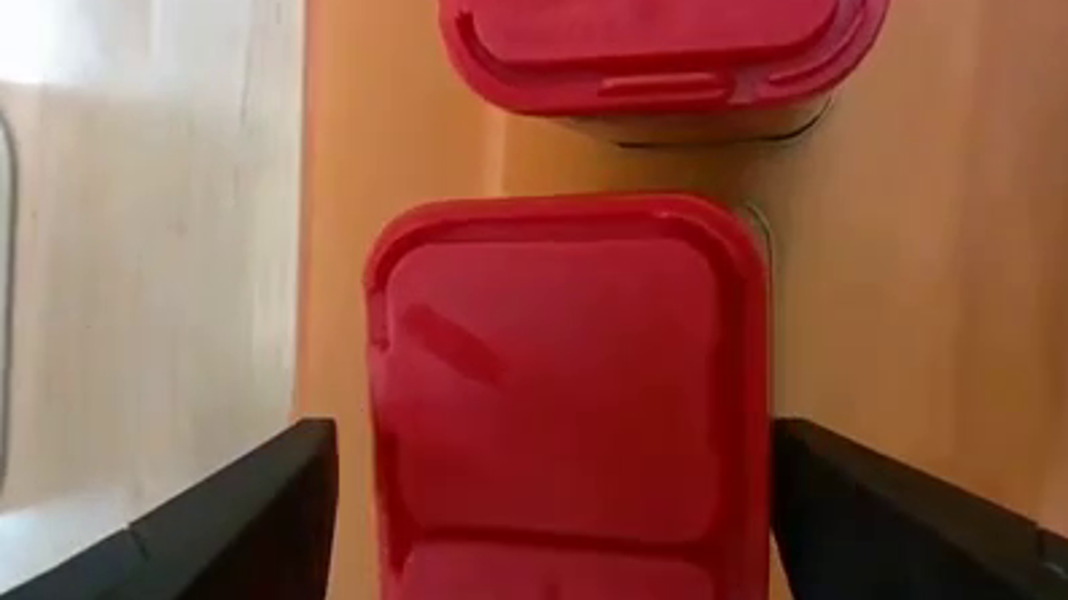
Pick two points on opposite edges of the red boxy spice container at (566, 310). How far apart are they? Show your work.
Real span ≈ 4.5 cm
Edges: (377, 473), (768, 473)
Span in the image = 768 - 377 = 391 px
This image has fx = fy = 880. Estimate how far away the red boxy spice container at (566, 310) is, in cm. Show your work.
Depth = focal length × real span / span in the image = 880 × 4.5 / 391 = 10.1 cm
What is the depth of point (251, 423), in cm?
21.4
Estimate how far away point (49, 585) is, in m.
0.07
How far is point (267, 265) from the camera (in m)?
0.21
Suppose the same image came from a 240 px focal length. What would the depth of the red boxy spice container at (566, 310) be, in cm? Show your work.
Depth = focal length × real span / span in the image = 240 × 4.5 / 391 = 2.8 cm
